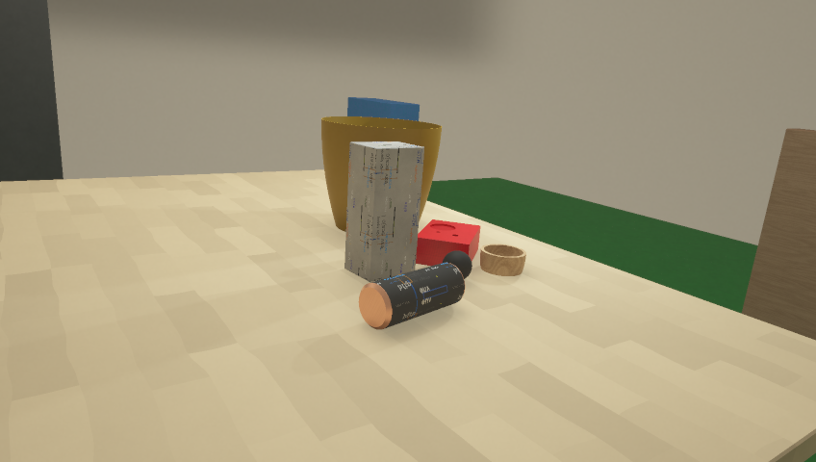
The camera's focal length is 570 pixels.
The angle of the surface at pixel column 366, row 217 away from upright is 0 degrees.
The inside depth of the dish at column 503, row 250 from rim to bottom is 23 millimetres.
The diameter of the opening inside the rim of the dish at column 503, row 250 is 59 millimetres.
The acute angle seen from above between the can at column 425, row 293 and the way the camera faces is 43 degrees.
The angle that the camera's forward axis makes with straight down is 75 degrees.
